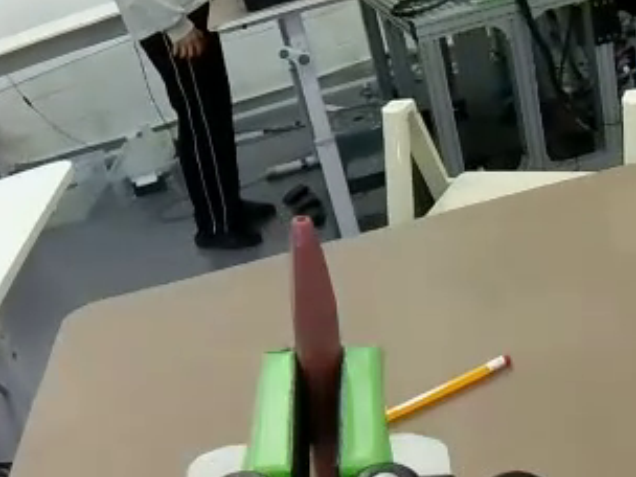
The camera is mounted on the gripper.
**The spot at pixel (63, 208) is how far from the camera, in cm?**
About 358.0 cm

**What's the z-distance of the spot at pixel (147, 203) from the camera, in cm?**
About 341.6 cm

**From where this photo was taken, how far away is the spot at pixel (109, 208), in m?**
About 3.505 m

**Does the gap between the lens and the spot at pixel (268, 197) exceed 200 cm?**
Yes

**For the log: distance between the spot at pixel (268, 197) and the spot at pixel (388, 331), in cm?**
About 256.7 cm

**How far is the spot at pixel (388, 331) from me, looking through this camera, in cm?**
About 56.9 cm

